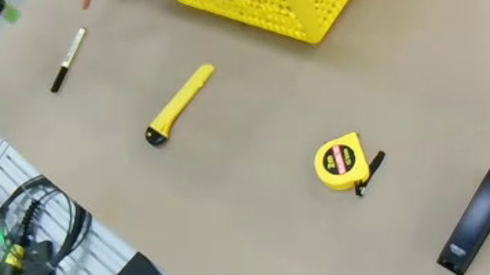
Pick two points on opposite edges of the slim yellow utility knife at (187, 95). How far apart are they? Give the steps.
True size ≈ 14.6 cm
Opposite edges: (150, 142), (211, 66)
Size in pixels = √((211 - 150)² + (142 - 66)²) = 97 px
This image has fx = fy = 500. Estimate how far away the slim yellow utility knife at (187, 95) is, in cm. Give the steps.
Depth = focal length × true size / size in pixels = 500 × 14.6 / 97 = 75.3 cm
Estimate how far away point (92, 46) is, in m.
0.942
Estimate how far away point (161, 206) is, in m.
0.705
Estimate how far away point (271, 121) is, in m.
0.681
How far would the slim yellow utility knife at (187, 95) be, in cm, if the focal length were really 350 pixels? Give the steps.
Depth = focal length × true size / size in pixels = 350 × 14.6 / 97 = 52.7 cm
